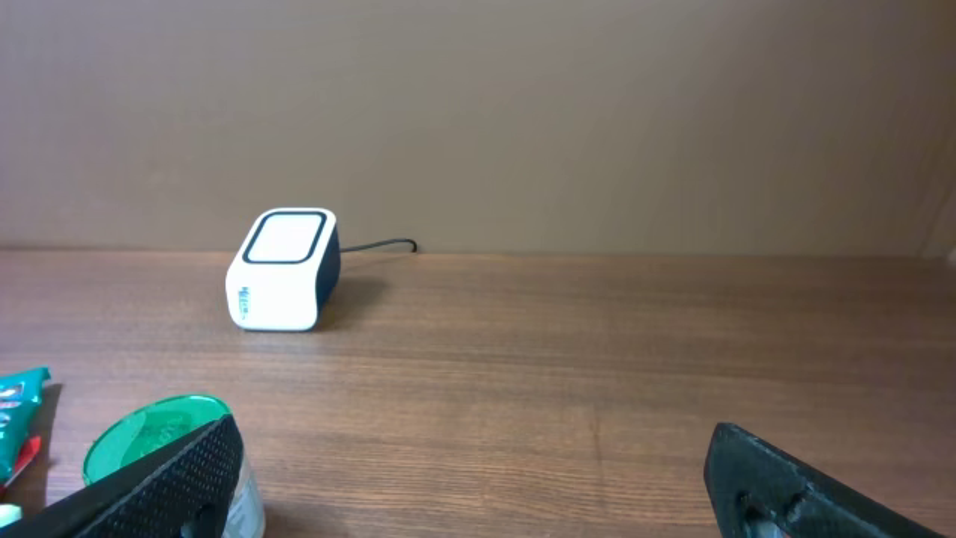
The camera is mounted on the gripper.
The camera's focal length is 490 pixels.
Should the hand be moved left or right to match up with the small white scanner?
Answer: My answer: left.
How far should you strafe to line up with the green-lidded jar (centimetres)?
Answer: My estimate is 15.8 cm to the left.
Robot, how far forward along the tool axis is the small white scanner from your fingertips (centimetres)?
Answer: Roughly 34.9 cm ahead of the tips.
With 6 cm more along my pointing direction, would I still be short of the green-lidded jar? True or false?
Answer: true
